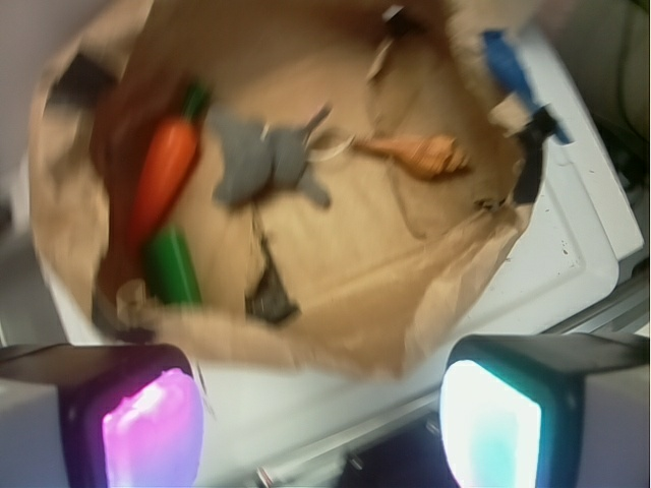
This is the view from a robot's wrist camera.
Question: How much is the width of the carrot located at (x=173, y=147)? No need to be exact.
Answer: Somewhere near 3 centimetres.

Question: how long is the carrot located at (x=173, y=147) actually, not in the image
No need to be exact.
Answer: Probably 12 centimetres.

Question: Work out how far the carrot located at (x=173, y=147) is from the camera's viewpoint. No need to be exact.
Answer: I'd estimate 23 centimetres.

